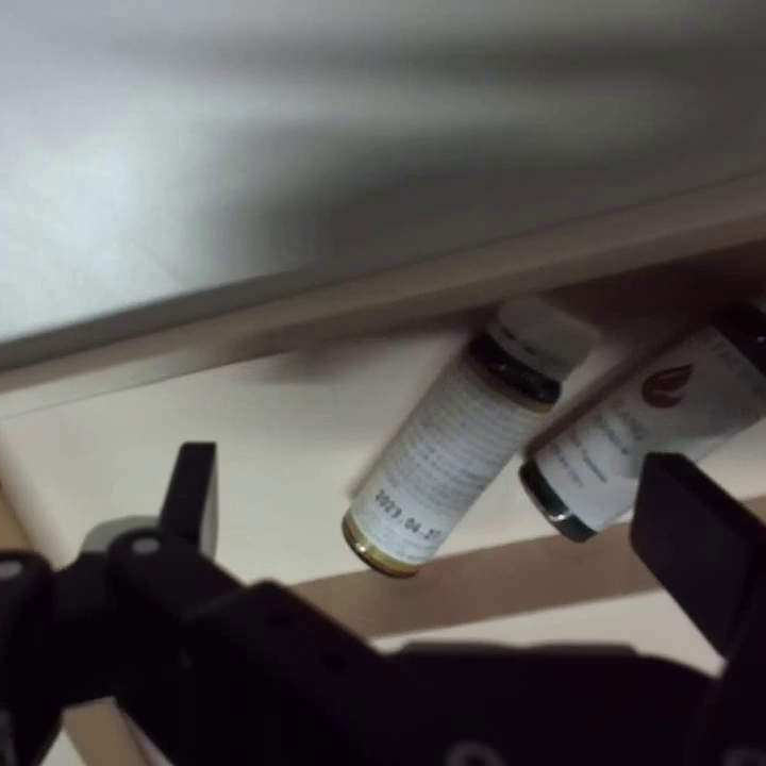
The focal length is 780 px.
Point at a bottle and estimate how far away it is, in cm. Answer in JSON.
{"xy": [477, 416], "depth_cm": 17.8}
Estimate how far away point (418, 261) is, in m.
0.184
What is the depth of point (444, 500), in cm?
18.6
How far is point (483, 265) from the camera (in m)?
0.167
